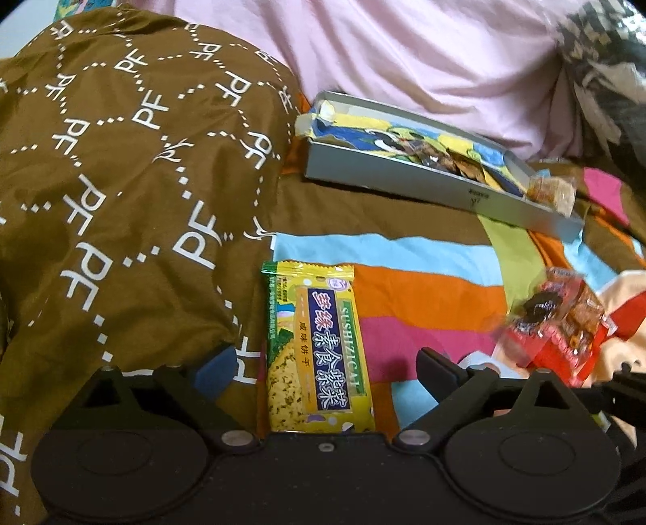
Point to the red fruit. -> I can't spot any red fruit.
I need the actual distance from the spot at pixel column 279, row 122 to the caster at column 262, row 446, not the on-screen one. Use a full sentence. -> I don't see a caster.
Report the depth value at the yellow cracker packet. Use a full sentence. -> As far as I can tell, the yellow cracker packet is 15.0 centimetres from the camera.
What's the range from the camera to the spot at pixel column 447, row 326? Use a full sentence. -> In this image, the depth of the spot at pixel column 447, row 326 is roughly 19.8 centimetres.
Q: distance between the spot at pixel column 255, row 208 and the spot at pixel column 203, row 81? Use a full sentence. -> The 3D distance between the spot at pixel column 255, row 208 and the spot at pixel column 203, row 81 comes to 12.6 centimetres.
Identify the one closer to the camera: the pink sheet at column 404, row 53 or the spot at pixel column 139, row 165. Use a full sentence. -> Measured from the camera, the closer of the pink sheet at column 404, row 53 and the spot at pixel column 139, row 165 is the spot at pixel column 139, row 165.
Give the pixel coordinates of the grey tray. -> column 404, row 184
